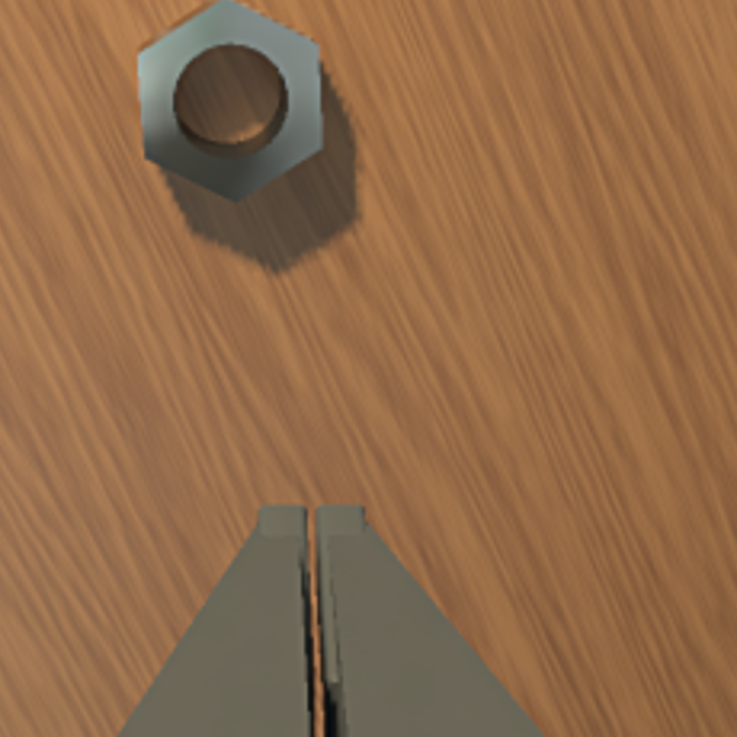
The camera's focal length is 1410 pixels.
the nut near (x=254, y=152) camera depth: 299 mm
estimated 3D distance, the spot at (x=181, y=354) to the nut near (x=254, y=152): 57 mm
the spot at (x=181, y=354) camera range: 331 mm
depth to the spot at (x=453, y=216): 330 mm
